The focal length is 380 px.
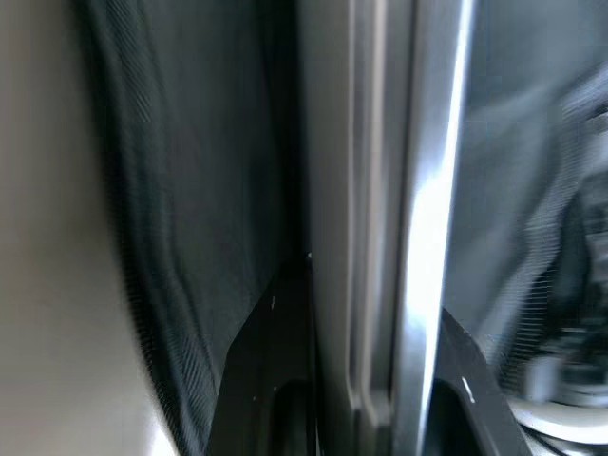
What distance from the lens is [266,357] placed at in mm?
62

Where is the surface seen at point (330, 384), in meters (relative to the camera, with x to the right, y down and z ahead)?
(0.004, 0.027, 0.063)

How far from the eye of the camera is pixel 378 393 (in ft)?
0.188

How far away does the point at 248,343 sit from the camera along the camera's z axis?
6.4 cm

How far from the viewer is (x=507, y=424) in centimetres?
5.6

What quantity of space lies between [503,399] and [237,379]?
4.3cm

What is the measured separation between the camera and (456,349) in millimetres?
67

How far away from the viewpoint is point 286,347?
6.3cm

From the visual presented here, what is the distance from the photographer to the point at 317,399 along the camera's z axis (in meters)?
0.065

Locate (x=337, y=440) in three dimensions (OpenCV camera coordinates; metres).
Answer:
(0.006, 0.036, 0.063)

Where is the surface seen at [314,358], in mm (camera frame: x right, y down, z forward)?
(2, 24, 67)

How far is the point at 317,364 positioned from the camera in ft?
0.217

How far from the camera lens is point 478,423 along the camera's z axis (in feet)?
0.182
